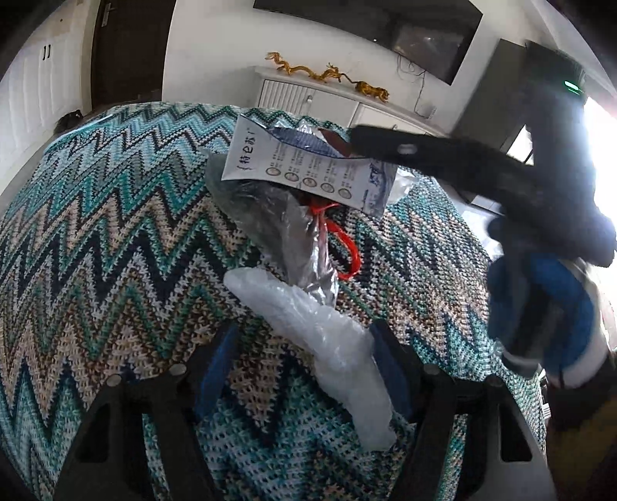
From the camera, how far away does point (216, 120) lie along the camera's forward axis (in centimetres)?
26.5

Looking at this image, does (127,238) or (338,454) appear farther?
(127,238)

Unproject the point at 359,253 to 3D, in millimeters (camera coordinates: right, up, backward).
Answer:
(43, 5, -181)

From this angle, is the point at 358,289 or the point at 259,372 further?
the point at 358,289

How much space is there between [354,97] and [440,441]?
1.519 metres

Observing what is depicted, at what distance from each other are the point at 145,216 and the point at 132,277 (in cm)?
5.3

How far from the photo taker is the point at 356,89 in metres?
1.252

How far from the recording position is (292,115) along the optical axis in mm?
326

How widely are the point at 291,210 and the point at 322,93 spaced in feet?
4.287

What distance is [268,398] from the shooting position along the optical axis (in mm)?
101

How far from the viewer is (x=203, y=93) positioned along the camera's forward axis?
1.144m

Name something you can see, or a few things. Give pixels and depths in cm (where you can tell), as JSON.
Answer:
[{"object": "silvery clear wrapper", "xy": [292, 239]}, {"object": "white printed packet", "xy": [308, 169], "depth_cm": 16.1}, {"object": "crumpled white plastic bag", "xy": [328, 339], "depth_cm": 10.2}, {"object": "dark TV", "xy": [385, 19]}, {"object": "zigzag-patterned cloth", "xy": [96, 246]}]

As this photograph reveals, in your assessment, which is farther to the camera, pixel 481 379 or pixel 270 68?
pixel 270 68

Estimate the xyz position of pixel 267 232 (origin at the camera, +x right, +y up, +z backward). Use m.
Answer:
(-0.025, 0.019, -0.157)

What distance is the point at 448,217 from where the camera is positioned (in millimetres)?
279

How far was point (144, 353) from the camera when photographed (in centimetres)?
9.3

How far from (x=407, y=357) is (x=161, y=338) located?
0.115 metres

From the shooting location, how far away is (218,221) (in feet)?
0.527
